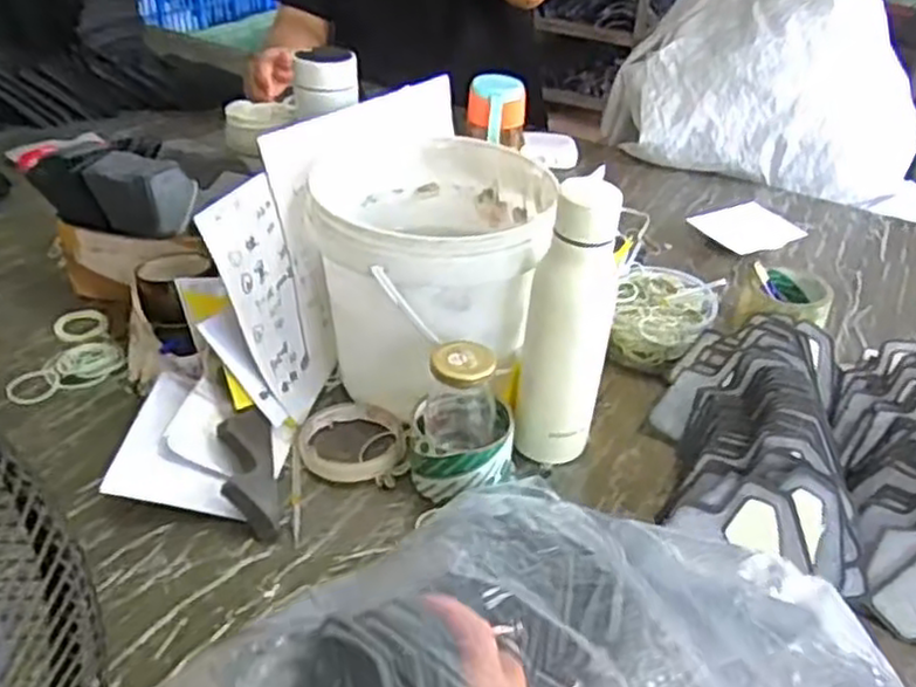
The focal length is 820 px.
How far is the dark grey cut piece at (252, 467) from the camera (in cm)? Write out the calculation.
Endpoints: (244, 410), (260, 541)
Actual size ~ 10.1 cm
Apparent size = sqrt((260 - 244)**2 + (541 - 410)**2) = 132 px
Depth = focal length * actual size / apparent size = 820 * 10.1 / 132 = 62.7 cm
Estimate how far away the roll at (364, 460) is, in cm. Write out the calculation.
Endpoints: (295, 444), (406, 444)
Actual size ~ 9.3 cm
Apparent size = 406 - 295 = 111 px
Depth = focal length * actual size / apparent size = 820 * 9.3 / 111 = 68.7 cm
